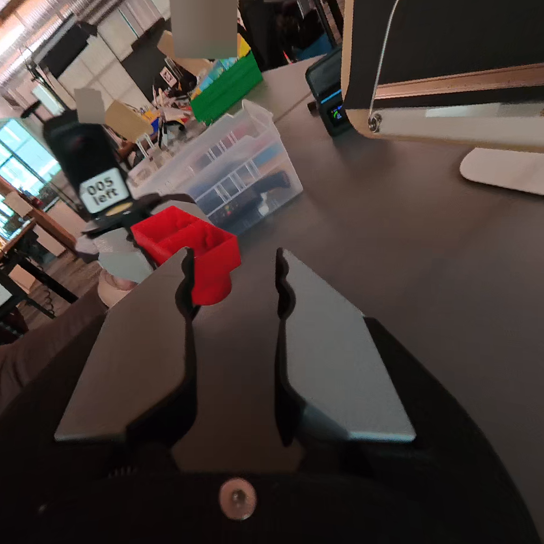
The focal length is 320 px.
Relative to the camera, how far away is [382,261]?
10.62 inches

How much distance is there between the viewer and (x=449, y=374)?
18.6 cm

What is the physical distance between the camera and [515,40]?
16.1cm

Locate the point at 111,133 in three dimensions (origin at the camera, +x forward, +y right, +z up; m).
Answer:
(3.413, -1.830, 1.548)

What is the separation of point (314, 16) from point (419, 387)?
4779mm

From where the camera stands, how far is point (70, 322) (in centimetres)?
37.2

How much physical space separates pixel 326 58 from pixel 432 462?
20.74 inches

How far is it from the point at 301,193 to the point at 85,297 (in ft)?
1.012

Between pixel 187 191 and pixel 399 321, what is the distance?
0.911ft

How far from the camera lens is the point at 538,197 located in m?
0.237

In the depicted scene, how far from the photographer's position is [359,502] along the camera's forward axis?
5.0 centimetres

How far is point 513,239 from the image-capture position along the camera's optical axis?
0.736 feet

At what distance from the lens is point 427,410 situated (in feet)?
0.234

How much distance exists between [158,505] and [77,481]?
1.7 cm

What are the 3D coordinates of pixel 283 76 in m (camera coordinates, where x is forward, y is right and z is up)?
(1.014, 0.021, 0.606)

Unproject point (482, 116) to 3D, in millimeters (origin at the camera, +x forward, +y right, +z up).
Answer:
(167, 98, 73)

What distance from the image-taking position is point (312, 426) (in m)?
0.068
